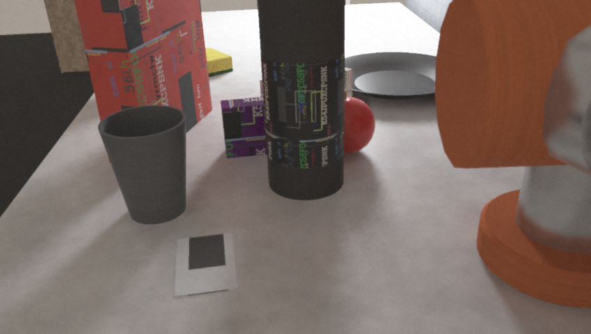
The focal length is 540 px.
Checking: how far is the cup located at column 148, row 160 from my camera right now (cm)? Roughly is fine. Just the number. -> 52
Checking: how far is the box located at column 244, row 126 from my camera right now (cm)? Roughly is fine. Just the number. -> 68
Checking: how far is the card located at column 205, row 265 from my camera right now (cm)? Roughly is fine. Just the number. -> 50
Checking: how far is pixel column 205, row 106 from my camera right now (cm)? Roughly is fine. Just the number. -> 82
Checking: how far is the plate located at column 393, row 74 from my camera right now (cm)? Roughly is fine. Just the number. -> 96
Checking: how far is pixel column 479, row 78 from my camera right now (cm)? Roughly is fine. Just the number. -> 29
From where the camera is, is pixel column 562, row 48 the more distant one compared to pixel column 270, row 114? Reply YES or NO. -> NO
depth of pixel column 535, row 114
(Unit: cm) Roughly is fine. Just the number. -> 29
